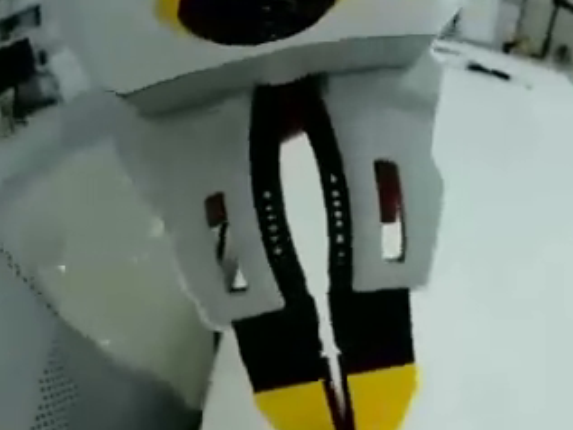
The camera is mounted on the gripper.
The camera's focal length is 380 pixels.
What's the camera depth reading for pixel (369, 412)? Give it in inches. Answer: Approx. 3.9 in
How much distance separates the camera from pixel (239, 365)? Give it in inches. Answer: Approx. 8.7 in
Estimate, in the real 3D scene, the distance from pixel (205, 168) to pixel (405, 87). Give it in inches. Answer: Approx. 2.1 in
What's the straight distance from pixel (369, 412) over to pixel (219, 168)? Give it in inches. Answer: Approx. 3.2 in
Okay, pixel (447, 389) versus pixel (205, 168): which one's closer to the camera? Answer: Pixel (205, 168)
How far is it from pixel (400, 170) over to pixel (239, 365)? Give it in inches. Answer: Approx. 6.9 in
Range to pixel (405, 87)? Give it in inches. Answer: Approx. 3.5 in
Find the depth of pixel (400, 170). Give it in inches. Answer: Approx. 3.7 in
